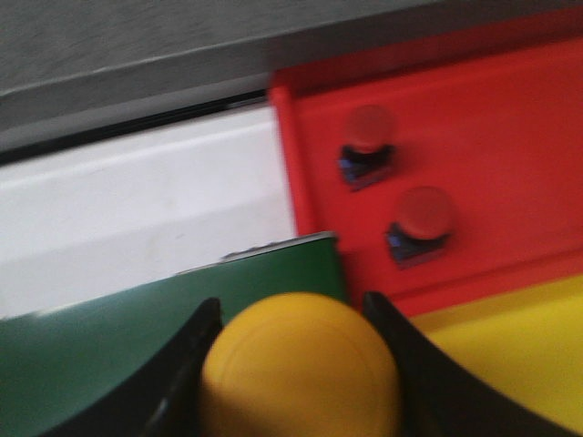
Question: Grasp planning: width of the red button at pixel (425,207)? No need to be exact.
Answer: 36 millimeters.

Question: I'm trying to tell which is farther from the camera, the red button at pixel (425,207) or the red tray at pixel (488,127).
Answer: The red tray.

